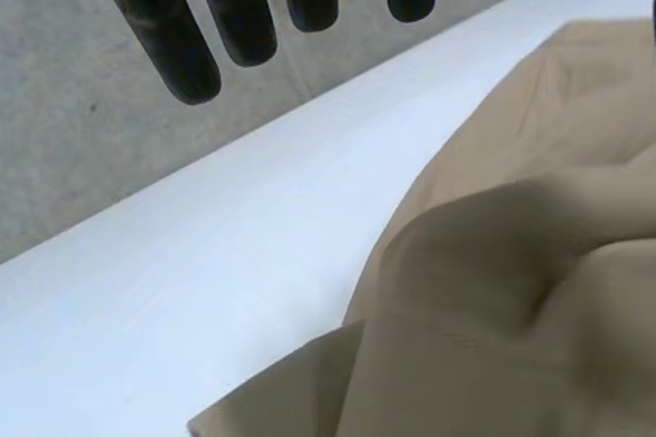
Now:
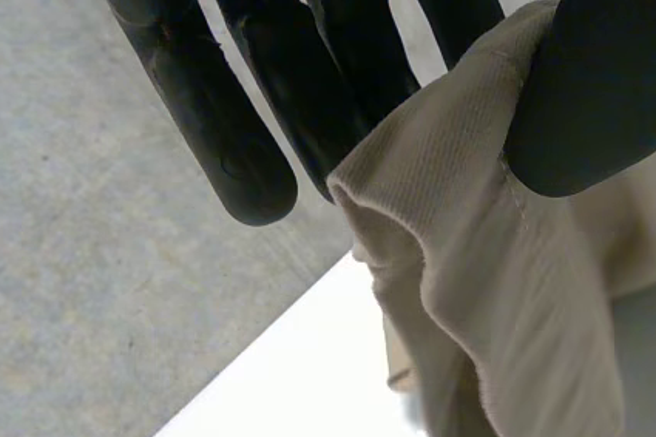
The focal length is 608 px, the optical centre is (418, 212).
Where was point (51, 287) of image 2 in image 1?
[12, 18]
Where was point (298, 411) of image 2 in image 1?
[255, 224]
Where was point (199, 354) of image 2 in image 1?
[167, 141]
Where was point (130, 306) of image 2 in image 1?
[99, 66]
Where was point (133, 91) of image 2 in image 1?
out of view
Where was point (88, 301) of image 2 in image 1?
[53, 47]
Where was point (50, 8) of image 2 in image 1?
out of view
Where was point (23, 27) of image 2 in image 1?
out of view
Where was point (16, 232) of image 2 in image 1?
out of view
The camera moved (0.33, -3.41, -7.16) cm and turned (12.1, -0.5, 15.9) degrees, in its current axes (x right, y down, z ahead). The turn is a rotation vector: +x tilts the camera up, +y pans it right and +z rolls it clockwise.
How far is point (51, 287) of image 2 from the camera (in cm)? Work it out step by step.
In image 1: (12, 18)
Lens distortion: small
Corrected for the turn = (12, 18) rotated by (-12.1, 0.5, -15.9) degrees = (10, 264)
Parallax in x = 10 - 51 = -41 px
Pixels from centre = 10 - 418 = -408 px
Depth = (focal length · move right - pixels from centre · move ahead) / parallax = (608 · 0.33 - (-408) · (-7.16)) / (-41) = (200.64 - 2921.28) / (-41) = -2720.64 / (-41) = 66.4 cm
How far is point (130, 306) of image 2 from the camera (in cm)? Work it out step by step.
In image 1: (99, 66)
Lens distortion: small
Corrected for the turn = (99, 66) rotated by (-12.1, 0.5, -15.9) degrees = (100, 286)
Parallax in x = 100 - 130 = -30 px
Pixels from centre = 100 - 418 = -318 px
Depth = (focal length · move right - pixels from centre · move ahead) / parallax = (608 · 0.33 - (-318) · (-7.16)) / (-30) = (200.64 - 2276.88) / (-30) = -2076.24 / (-30) = 69.2 cm
